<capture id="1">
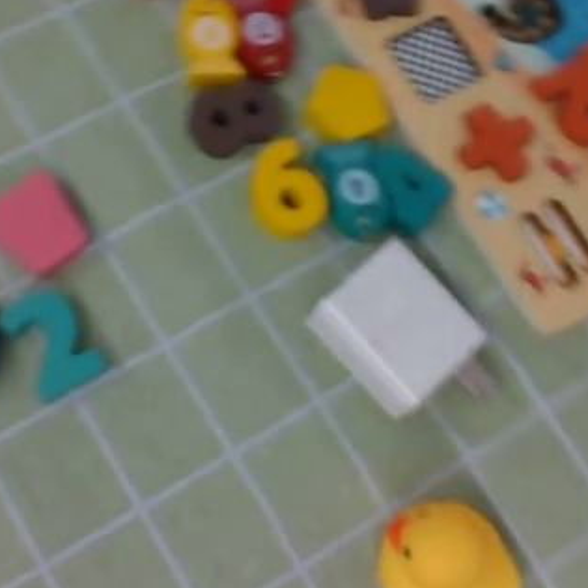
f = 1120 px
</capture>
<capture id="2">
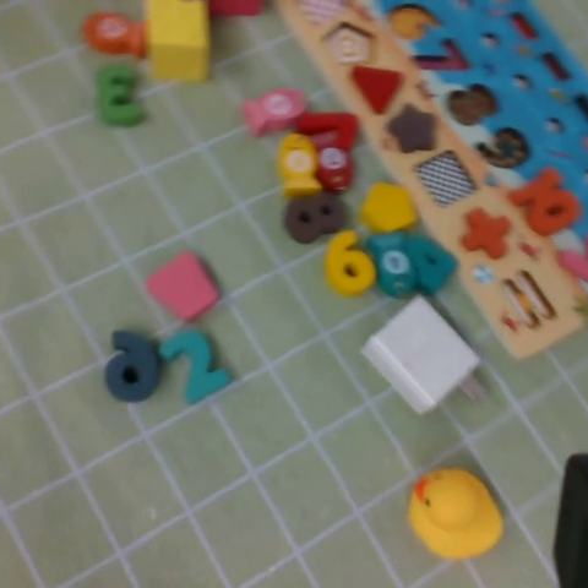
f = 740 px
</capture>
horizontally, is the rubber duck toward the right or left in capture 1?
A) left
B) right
B
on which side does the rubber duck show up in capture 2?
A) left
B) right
B
